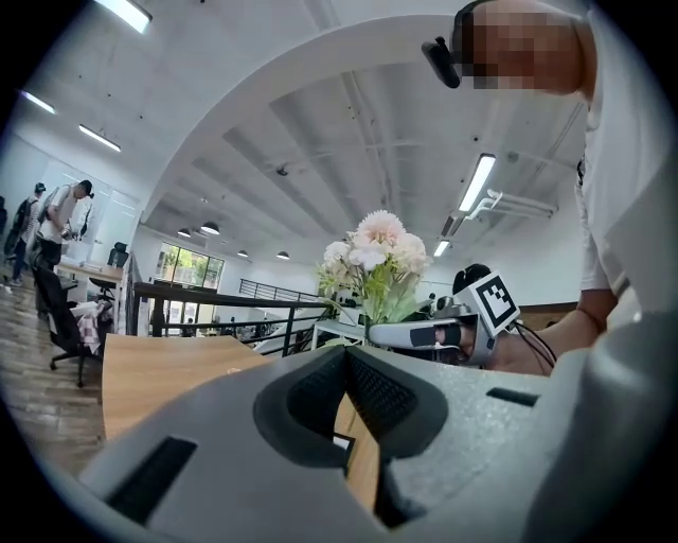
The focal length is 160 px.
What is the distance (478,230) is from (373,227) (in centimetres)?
486.1

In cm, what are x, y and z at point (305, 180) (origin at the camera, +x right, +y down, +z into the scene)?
(-87.2, -218.7, 357.7)

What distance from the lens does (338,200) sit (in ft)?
12.793

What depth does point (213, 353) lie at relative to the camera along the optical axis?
67.7 centimetres

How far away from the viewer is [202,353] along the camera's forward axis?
2.077ft

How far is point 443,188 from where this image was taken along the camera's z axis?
8.575ft

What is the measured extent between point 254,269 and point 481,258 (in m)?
9.099

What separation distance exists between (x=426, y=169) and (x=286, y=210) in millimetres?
4305

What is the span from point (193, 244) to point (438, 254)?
939.5cm

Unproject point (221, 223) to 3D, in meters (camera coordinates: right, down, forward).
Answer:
(-5.113, -2.005, 5.792)

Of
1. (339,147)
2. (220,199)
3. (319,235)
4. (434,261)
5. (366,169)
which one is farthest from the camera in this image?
(319,235)

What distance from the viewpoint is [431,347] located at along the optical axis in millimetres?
147

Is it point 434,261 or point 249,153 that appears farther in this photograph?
point 434,261

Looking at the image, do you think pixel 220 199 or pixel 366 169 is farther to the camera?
pixel 220 199

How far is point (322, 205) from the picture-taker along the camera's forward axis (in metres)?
4.610

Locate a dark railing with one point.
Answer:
(212, 302)

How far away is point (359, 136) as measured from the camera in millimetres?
1893

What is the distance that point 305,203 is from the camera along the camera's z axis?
4595 mm

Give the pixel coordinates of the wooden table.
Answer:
[159, 371]
